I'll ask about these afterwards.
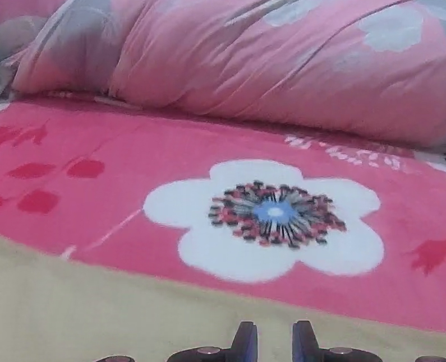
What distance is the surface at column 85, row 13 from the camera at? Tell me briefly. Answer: Around 0.590 meters.
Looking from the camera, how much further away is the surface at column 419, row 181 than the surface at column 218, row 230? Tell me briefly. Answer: Estimated 0.136 meters.
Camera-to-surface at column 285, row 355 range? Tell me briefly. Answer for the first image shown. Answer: 0.261 meters, roughly.
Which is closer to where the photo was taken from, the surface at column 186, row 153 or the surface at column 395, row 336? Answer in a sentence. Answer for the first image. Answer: The surface at column 395, row 336 is closer.
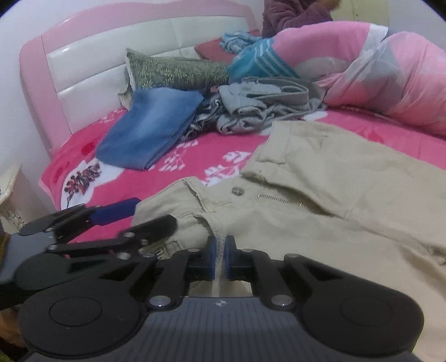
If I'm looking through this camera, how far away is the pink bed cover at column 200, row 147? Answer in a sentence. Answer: It's about 0.410 meters away.
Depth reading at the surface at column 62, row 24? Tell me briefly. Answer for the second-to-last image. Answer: 0.604 meters or so.
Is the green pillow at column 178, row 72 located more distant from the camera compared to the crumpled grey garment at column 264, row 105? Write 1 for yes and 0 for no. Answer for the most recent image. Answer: 1
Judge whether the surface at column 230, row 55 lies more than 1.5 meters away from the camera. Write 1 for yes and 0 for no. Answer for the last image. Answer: 0
